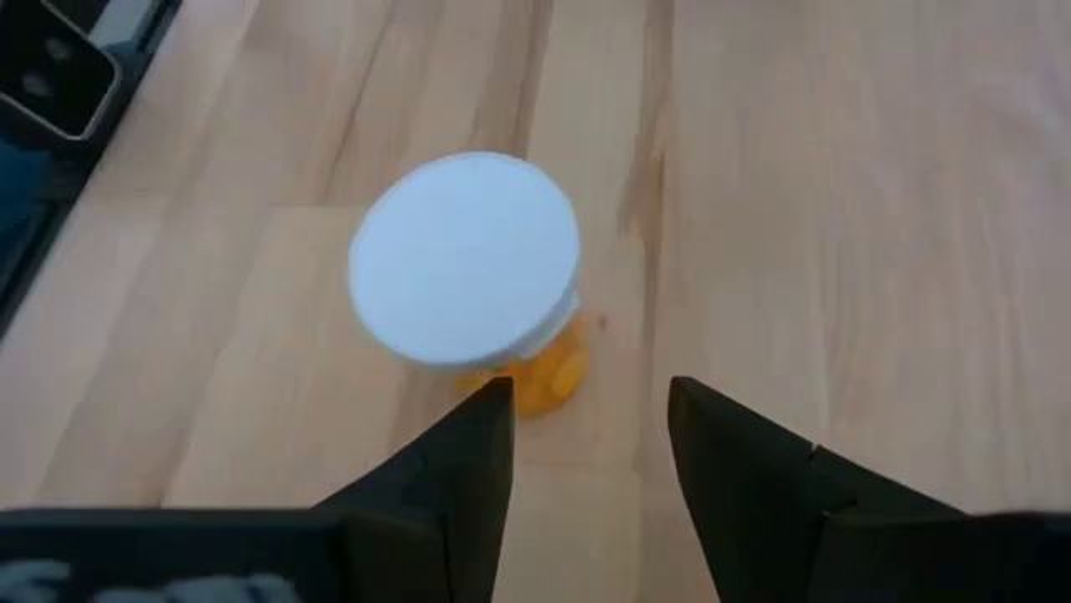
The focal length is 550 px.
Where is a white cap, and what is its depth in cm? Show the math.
Position in the image: (466, 257)
Endpoints: (348, 260), (578, 260)
Apparent size = 578 - 348 = 230 px
Actual size ≈ 4.4 cm
Depth = focal length · actual size / apparent size = 550 · 4.4 / 230 = 10.5 cm
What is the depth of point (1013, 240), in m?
0.15
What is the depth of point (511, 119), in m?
0.20
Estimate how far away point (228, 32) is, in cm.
24.6
